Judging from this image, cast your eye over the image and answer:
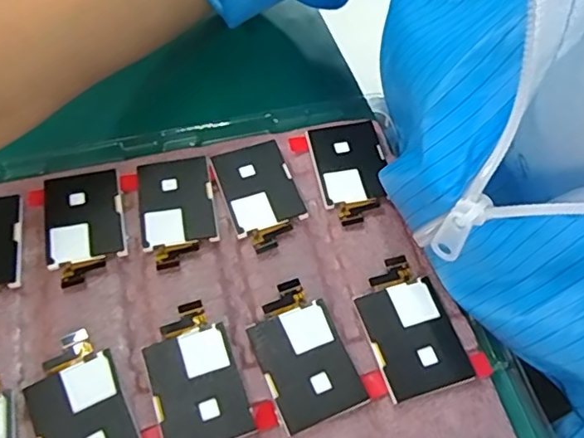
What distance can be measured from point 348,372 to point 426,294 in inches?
1.96

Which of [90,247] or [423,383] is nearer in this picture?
[423,383]

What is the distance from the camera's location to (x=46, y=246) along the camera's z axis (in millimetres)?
254

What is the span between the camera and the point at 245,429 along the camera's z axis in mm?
216

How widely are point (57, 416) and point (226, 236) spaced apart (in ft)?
0.344

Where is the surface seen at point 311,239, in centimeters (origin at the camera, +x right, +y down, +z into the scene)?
(0.9, 1.0, 26.7)

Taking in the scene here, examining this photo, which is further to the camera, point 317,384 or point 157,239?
point 157,239

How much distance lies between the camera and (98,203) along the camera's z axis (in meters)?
0.266

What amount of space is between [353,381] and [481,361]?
0.055 meters

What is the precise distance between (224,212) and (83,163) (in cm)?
8.2

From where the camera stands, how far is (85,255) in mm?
252

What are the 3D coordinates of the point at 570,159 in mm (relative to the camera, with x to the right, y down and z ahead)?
(91, -20, 189)

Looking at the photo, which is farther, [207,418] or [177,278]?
[177,278]

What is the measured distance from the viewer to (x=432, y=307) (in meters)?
0.246

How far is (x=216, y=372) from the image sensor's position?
0.227 m

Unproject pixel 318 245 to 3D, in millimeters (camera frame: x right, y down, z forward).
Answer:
(12, 12, 267)

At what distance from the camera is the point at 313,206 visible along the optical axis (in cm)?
27.8

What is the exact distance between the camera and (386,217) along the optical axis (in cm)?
27.1

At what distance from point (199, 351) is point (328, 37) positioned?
22.1 cm

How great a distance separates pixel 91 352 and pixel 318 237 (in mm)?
113

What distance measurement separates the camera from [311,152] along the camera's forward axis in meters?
0.288
